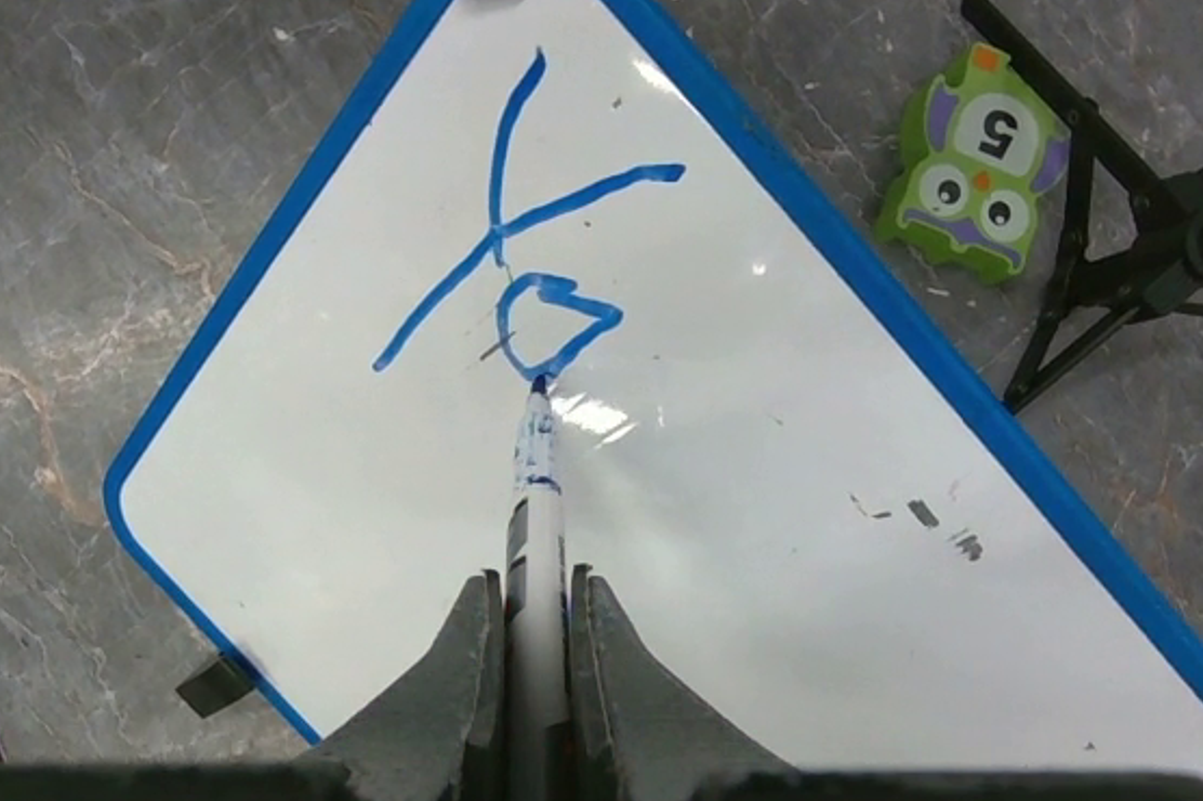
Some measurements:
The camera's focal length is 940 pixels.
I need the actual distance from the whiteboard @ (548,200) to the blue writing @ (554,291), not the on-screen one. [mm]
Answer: 17 mm
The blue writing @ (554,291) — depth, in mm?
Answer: 181 mm
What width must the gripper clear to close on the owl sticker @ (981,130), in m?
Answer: 0.052 m
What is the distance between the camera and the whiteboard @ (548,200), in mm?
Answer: 172 mm
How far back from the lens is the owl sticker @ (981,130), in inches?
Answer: 12.2 in
